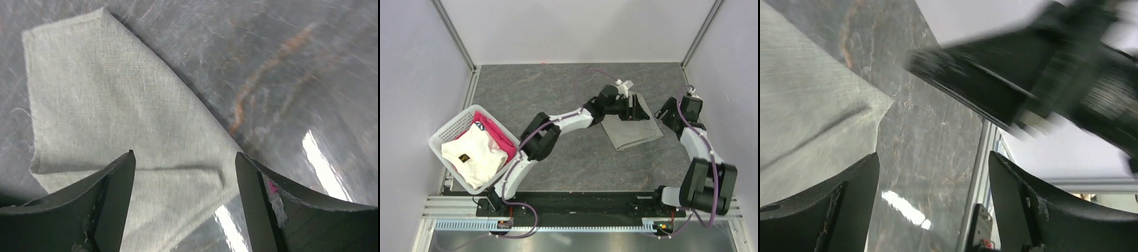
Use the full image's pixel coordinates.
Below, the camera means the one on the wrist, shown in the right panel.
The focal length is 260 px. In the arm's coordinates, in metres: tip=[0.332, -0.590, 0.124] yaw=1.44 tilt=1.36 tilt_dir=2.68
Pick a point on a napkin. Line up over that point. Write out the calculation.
Napkin: pixel (781, 113)
Where the gripper would land: (814, 173)
Error right in the image ≈ -0.035 m
Error up in the image ≈ 0.041 m
Image right, in the arm's axes = (cos(yaw), sin(yaw)) = (cos(1.44), sin(1.44)) = (0.130, 0.991)
Image up, in the arm's axes = (-sin(yaw), cos(yaw)) = (-0.991, 0.130)
Move = error right × image right + error up × image up = -0.035 × (0.130, 0.991) + 0.041 × (-0.991, 0.130) = (-0.045, -0.029) m
Goal = tip + move = (0.332, -0.590) + (-0.045, -0.029) = (0.287, -0.619) m
Distance to move = √((-0.045)² + (-0.029)²) = 0.054 m
Lined up to begin with (within 0.02 m)? 0.054 ≥ 0.02, so no
